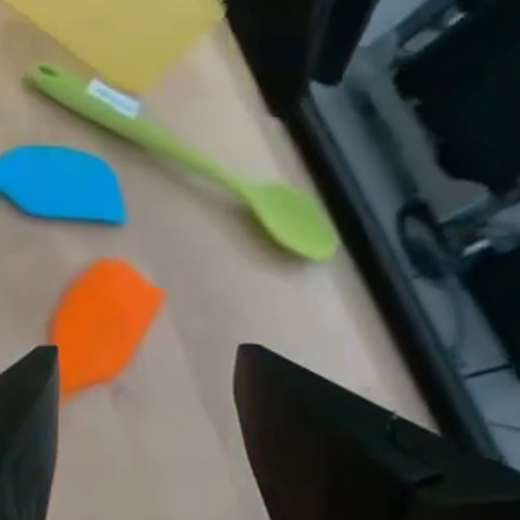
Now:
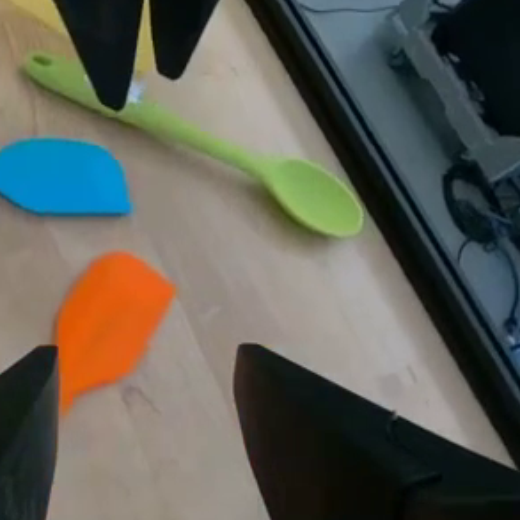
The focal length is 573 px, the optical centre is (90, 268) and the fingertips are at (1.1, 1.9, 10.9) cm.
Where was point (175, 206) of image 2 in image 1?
[165, 218]
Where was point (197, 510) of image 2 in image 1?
[183, 508]
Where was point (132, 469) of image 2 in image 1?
[122, 467]
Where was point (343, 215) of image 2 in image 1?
[318, 239]
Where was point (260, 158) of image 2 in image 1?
[245, 181]
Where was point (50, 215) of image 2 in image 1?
[49, 218]
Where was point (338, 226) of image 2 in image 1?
[314, 249]
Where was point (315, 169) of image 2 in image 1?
[294, 194]
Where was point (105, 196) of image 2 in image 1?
[102, 204]
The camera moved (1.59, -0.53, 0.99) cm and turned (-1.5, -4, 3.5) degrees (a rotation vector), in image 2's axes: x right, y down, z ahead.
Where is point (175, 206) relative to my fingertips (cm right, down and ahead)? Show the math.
In image 1: (165, 218)
Lens distortion: small
Without the rotation = (165, 218) rotated by (1.5, 4, -3.5) degrees = (203, 196)
Shift in x = 203 - 175 = 28 px
Pixels from centre = 203 - 90 = 113 px
Depth = (focal length × move right - pixels from centre × move ahead) / shift = (573 × 1.59 - 113 × 0.99) / 28 = (911.07 - 111.87) / 28 = 799.2 / 28 = 28.5 cm
Right of the camera = (x - centre x) × depth / focal length = (175 - 90) × 28.5 / 573 = 4.2 cm
Down from the camera = (y - centre y) × depth / focal length = (206 - 268) × 28.5 / 573 = -3.1 cm
From the fingertips = (right, down, depth) - fingertips = (4.2, -3.1, 28.5) - (1.1, 1.9, 10.9) = (3.1, -5.0, 17.6) cm
Would the fingertips close on that exact spot? no
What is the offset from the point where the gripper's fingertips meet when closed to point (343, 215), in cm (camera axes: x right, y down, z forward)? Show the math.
In image 1: (318, 239)
Lens distortion: small
Without the rotation = (318, 239) rotated by (1.5, 4, -3.5) degrees = (363, 207)
Shift in x = 363 - 343 = 20 px
Pixels from centre = 363 - 90 = 273 px
Depth = (focal length × move right - pixels from centre × move ahead) / shift = (573 × 1.59 - 273 × 0.99) / 20 = (911.07 - 270.27) / 20 = 640.8 / 20 = 32.0 cm
Right of the camera = (x - centre x) × depth / focal length = (343 - 90) × 32.0 / 573 = 14.1 cm
Down from the camera = (y - centre y) × depth / focal length = (215 - 268) × 32.0 / 573 = -3.0 cm
From the fingertips = (right, down, depth) - fingertips = (14.1, -3.0, 32.0) - (1.1, 1.9, 10.9) = (13.0, -4.9, 21.1) cm
Would the fingertips close on that exact spot? no
